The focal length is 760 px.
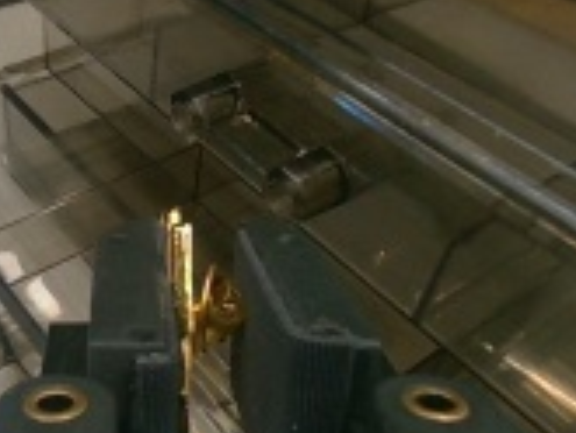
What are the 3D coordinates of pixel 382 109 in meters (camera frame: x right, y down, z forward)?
(0.013, -0.015, 0.116)

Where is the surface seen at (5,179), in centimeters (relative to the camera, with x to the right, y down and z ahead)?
(-8.4, -1.1, 21.6)

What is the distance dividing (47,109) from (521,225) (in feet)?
0.430

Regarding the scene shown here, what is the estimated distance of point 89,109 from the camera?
0.179 metres

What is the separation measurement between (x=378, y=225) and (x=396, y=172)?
1.0 centimetres

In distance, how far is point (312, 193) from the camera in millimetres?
125

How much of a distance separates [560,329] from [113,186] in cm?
11.7

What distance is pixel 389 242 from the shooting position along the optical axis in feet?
0.412

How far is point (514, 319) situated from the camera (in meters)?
0.105

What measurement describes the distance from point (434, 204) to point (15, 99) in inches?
5.27

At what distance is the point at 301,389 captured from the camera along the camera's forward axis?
0.237 ft

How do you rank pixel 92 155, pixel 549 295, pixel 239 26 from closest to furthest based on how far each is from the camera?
pixel 549 295 < pixel 239 26 < pixel 92 155

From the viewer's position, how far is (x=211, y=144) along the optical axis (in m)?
0.134

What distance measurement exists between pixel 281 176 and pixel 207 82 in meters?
0.024

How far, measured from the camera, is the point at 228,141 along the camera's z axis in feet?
0.430

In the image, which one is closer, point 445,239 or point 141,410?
point 141,410

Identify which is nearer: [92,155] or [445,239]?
[445,239]

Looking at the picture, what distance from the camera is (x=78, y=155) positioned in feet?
0.634

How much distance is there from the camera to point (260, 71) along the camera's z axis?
12.9 cm

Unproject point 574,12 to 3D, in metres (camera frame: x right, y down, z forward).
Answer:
(0.069, -0.051, 0.212)

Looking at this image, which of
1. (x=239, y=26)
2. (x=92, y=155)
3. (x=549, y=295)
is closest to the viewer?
(x=549, y=295)

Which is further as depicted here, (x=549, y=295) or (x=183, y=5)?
(x=183, y=5)
